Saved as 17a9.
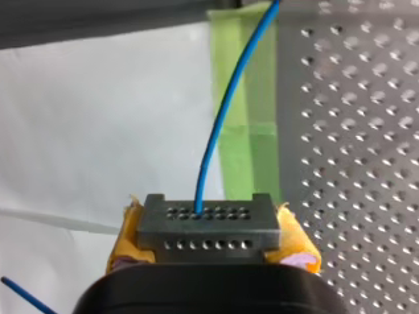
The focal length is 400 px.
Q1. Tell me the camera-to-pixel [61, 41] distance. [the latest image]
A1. Estimated at 35.5 centimetres.

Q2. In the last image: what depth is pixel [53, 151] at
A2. Looks like 40.5 centimetres.

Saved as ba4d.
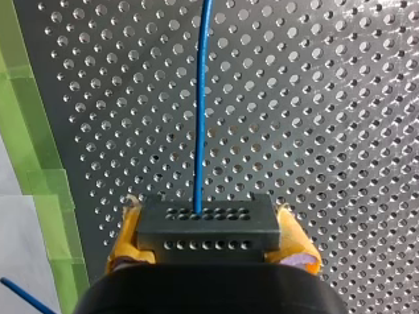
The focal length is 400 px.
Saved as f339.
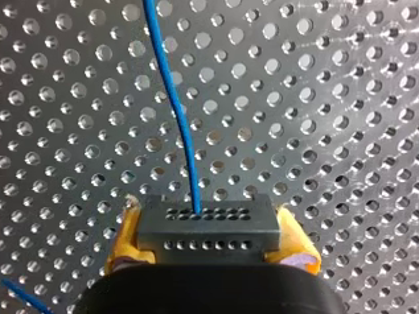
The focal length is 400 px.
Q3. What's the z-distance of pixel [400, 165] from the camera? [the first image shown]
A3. The camera is 30.9 centimetres from pixel [400, 165].

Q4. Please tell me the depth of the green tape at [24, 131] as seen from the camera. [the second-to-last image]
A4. Around 38.5 centimetres.

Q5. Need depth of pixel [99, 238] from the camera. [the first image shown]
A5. Close to 43.1 centimetres.

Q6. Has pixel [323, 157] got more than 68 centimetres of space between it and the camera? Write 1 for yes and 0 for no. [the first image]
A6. 0

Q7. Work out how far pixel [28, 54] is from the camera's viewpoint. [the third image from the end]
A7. About 36.7 centimetres.

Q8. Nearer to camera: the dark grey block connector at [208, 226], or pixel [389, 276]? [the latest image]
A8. The dark grey block connector at [208, 226] is nearer.

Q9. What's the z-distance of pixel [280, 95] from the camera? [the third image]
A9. Pixel [280, 95] sits about 25.1 centimetres away.

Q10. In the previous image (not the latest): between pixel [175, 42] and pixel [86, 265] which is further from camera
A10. Pixel [86, 265].

